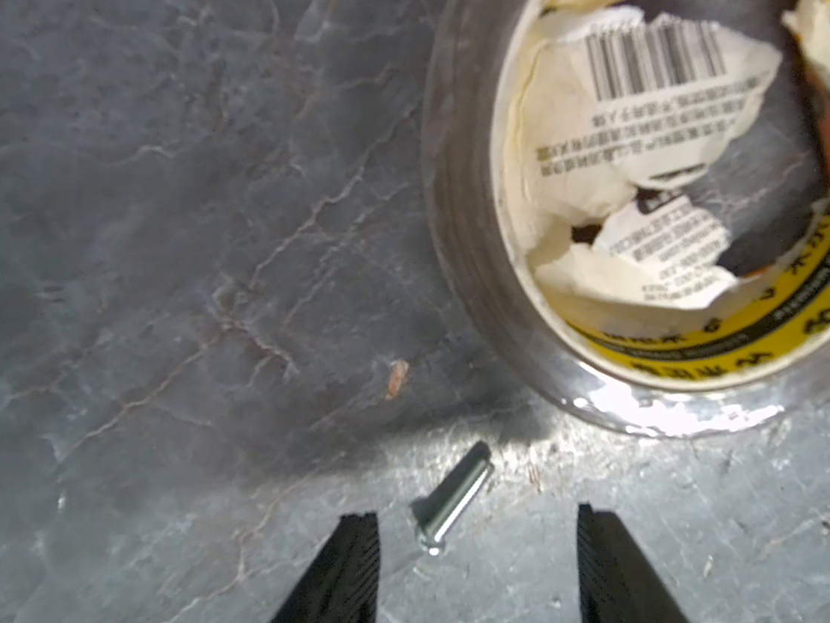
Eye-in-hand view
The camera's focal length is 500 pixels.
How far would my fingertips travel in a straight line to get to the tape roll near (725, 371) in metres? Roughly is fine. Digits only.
0.06

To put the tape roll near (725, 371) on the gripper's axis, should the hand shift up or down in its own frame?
up

